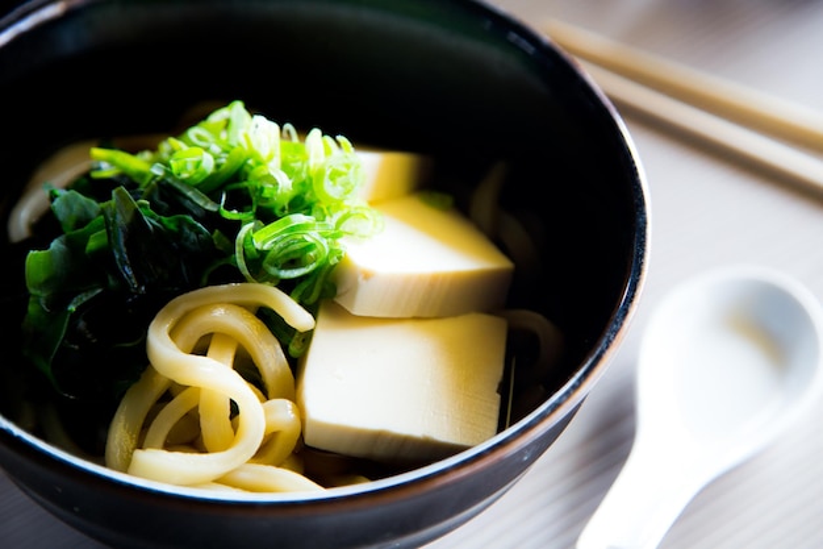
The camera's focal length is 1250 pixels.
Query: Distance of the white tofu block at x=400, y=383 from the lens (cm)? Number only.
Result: 25.8
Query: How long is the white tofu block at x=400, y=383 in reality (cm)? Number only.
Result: 4.2
